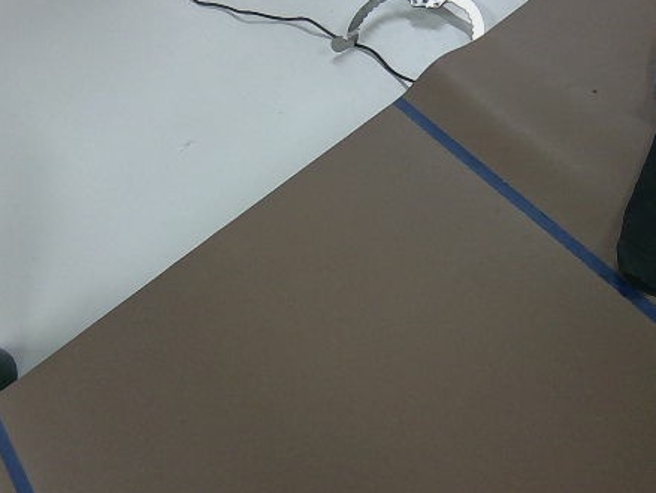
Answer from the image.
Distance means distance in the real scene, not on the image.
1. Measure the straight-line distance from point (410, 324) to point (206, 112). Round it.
Approx. 16 in
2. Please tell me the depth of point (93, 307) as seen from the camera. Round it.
Approx. 27 in
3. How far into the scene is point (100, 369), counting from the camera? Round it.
Approx. 21 in
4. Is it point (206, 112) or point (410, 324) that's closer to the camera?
Point (410, 324)
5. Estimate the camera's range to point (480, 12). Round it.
Approx. 31 in
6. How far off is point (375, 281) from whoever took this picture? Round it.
Approx. 21 in
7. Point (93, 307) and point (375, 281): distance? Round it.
Approx. 12 in
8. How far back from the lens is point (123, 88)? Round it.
Approx. 33 in
